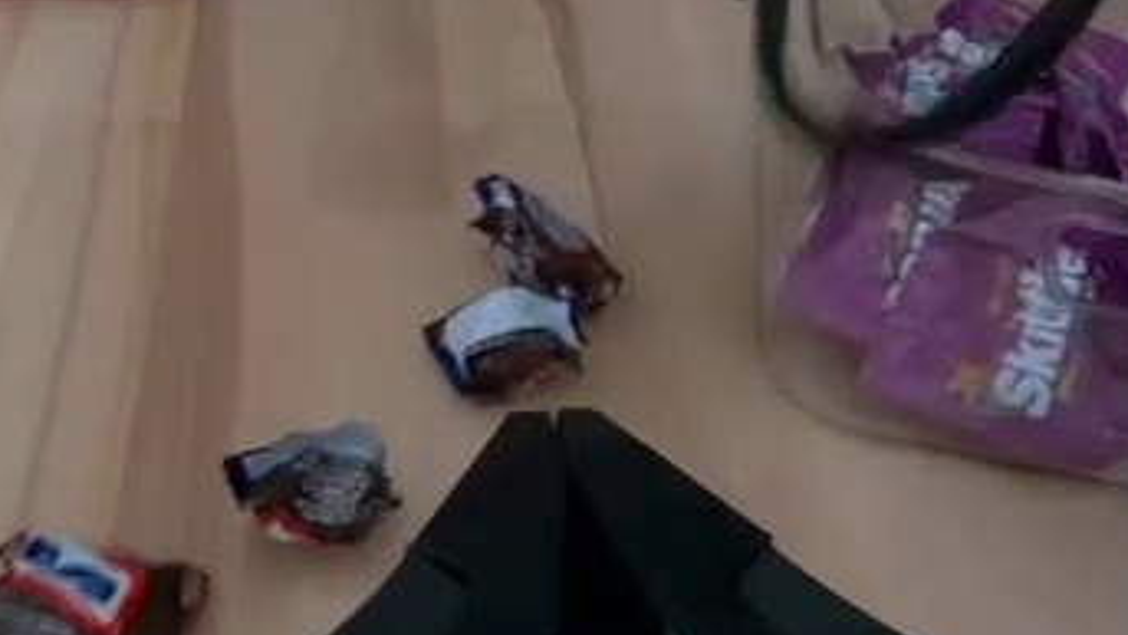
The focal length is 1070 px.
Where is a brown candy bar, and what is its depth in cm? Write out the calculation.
Location: (511, 337)
Opposite edges: (442, 366), (577, 314)
Size in the image = √((577 − 442)² + (366 − 314)²) = 145 px
Real size ≈ 4.1 cm
Depth = focal length × real size ÷ size in the image = 1070 × 4.1 ÷ 145 = 30.3 cm
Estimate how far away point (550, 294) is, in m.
0.304
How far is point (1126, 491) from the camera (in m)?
0.285
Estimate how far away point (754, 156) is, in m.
0.370
